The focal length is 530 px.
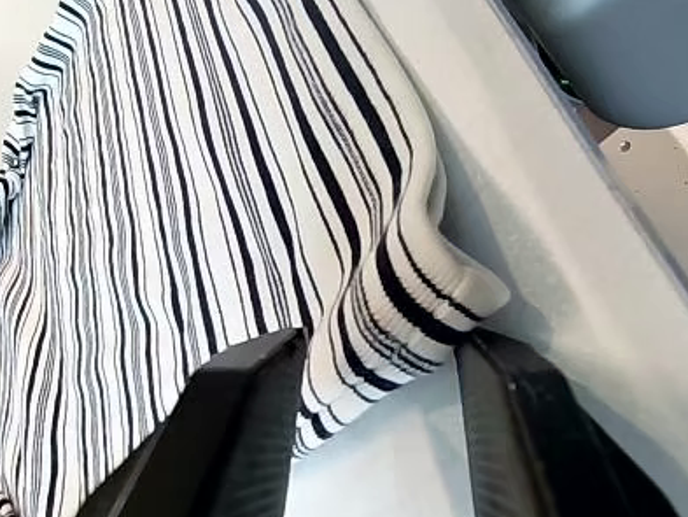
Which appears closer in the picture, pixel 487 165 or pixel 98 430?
pixel 487 165

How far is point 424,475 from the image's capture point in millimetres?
103

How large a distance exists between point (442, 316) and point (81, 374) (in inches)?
7.73

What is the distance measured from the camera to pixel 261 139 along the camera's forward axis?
17.1cm

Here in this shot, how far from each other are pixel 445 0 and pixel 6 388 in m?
0.311

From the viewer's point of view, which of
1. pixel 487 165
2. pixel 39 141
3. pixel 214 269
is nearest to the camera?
pixel 487 165

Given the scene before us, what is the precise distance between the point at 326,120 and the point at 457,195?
51 mm

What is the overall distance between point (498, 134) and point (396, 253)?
0.113 feet

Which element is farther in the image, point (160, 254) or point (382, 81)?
point (160, 254)

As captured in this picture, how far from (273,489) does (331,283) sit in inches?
2.37

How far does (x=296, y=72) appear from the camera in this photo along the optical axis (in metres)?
0.162

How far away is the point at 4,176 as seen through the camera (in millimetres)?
412

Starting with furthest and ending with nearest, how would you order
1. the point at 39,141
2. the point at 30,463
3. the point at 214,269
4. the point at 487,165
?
the point at 39,141, the point at 30,463, the point at 214,269, the point at 487,165

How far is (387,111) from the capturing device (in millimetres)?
127

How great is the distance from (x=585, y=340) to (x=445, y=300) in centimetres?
2.5

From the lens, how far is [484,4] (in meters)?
0.123

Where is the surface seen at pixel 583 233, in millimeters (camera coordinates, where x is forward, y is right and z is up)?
(90, 42, 4)

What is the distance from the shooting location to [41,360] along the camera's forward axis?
0.272 meters

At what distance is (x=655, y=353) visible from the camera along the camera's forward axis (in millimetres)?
78

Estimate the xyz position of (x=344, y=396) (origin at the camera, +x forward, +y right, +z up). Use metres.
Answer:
(0.109, 0.000, -0.029)

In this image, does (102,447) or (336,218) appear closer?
(336,218)

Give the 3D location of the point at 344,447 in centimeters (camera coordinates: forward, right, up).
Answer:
(11.9, 0.0, -4.4)

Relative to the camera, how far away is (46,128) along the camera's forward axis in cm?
38.3
